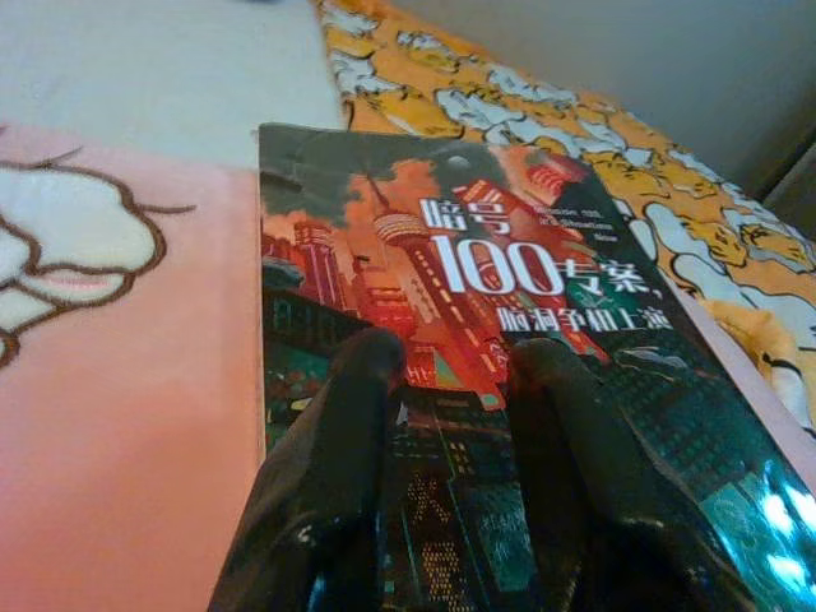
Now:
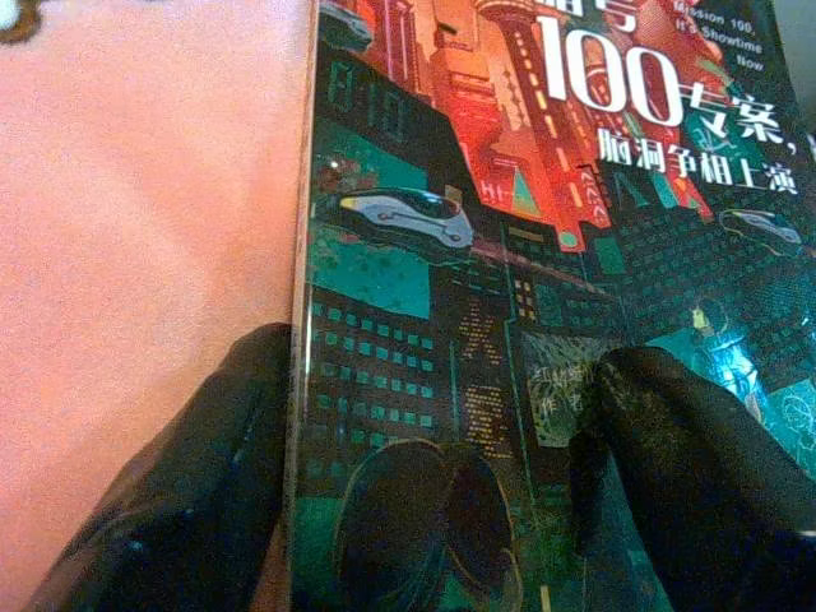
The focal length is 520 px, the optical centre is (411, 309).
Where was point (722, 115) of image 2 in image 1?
[595, 278]
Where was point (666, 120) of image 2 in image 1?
[550, 291]
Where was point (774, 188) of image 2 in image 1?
[652, 326]
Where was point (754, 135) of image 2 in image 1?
[625, 289]
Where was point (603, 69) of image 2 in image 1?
[491, 263]
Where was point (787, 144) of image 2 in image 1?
[653, 291]
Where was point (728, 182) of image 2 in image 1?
[614, 328]
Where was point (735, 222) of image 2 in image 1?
[628, 359]
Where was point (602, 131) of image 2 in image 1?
[500, 310]
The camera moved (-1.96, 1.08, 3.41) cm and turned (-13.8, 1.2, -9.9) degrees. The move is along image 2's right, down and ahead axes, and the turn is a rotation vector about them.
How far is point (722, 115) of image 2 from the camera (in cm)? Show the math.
In image 1: (595, 278)
Lens distortion: small
With the camera's turn undone = (595, 278) rotated by (13.8, -1.2, 9.9) degrees = (603, 182)
Parallax in x = 603 - 722 = -119 px
Pixels from centre = 603 - 411 = 192 px
Depth = (focal length * move right - pixels from centre * move ahead) / parallax = (520 * (-1.96) - 192 * 3.41) / (-119) = (-1019.2 - 654.72) / (-119) = -1673.92 / (-119) = 14.1 cm
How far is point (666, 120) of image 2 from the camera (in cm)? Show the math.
In image 1: (550, 291)
Lens distortion: small
With the camera's turn undone = (550, 291) rotated by (13.8, -1.2, 9.9) degrees = (555, 188)
Parallax in x = 555 - 666 = -111 px
Pixels from centre = 555 - 411 = 144 px
Depth = (focal length * move right - pixels from centre * move ahead) / parallax = (520 * (-1.96) - 144 * 3.41) / (-111) = (-1019.2 - 491.04) / (-111) = -1510.24 / (-111) = 13.6 cm
